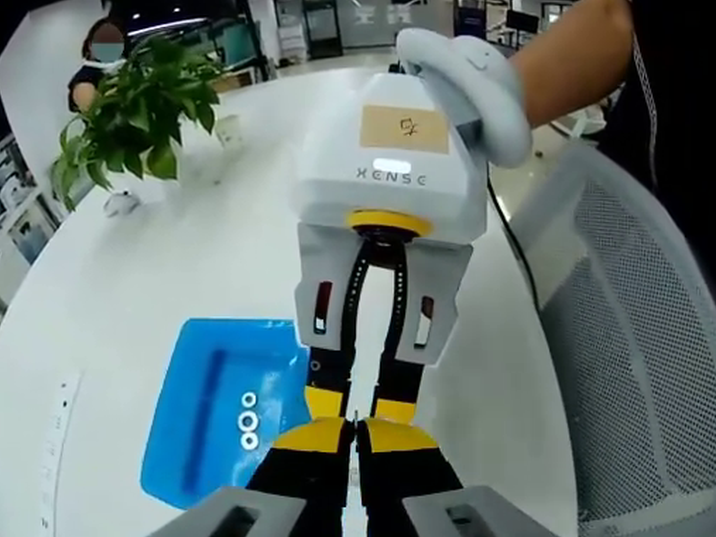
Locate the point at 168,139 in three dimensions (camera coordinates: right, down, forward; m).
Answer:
(-0.326, -0.230, 0.408)

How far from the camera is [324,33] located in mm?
4272

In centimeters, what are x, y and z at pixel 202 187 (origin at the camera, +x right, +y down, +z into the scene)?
(-31.5, -16.9, 53.5)

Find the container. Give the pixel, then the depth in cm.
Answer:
(208,399), 23.9 cm

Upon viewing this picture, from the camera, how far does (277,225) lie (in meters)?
0.41

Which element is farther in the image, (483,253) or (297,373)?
(483,253)

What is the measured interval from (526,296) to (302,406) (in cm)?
25.7

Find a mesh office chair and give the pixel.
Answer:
(629, 369)

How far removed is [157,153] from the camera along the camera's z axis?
15.93 inches

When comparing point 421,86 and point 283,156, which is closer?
point 421,86

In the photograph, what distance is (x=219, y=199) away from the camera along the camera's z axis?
1.599 feet

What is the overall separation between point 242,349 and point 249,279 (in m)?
0.10

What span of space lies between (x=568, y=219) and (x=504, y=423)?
0.24 meters

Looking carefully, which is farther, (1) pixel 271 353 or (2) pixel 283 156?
(2) pixel 283 156

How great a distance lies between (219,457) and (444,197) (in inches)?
10.30

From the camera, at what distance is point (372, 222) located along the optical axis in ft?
0.30

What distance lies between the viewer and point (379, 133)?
3.16 inches

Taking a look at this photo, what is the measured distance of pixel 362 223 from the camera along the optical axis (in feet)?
0.31

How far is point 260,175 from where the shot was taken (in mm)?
527
